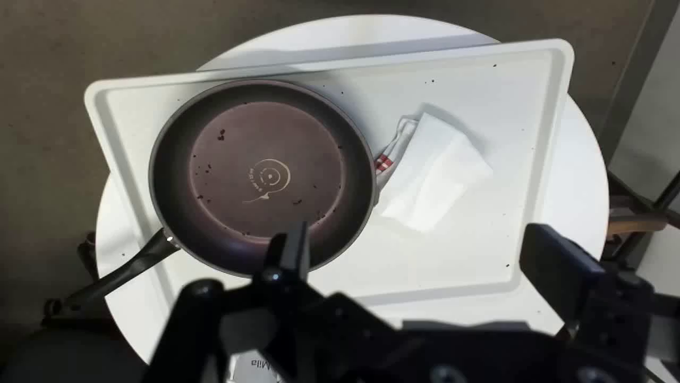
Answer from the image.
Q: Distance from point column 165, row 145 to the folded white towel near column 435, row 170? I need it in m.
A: Around 0.39 metres
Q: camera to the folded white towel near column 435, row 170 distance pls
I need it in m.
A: Around 0.60 metres
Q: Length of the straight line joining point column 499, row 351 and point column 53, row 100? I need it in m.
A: Around 1.48 metres
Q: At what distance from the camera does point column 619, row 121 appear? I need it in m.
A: Around 1.37 metres
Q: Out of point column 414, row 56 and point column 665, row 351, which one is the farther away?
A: Point column 414, row 56
